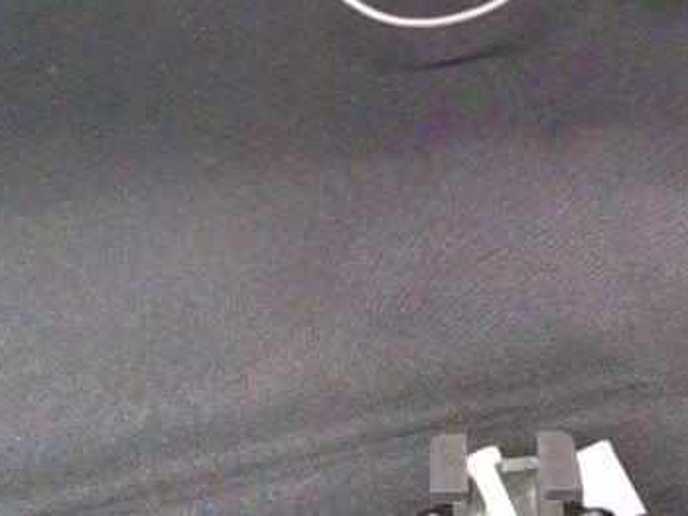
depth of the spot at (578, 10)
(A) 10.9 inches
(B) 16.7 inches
(A) 10.9 inches
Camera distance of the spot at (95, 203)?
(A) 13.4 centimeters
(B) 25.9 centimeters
(B) 25.9 centimeters
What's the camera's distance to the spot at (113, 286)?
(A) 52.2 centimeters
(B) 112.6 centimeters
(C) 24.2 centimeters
(C) 24.2 centimeters
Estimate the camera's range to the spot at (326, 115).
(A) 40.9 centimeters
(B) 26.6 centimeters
(B) 26.6 centimeters
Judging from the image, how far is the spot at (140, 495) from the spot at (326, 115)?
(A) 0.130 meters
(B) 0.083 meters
(A) 0.130 meters
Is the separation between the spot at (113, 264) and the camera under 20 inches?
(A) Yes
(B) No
(A) Yes
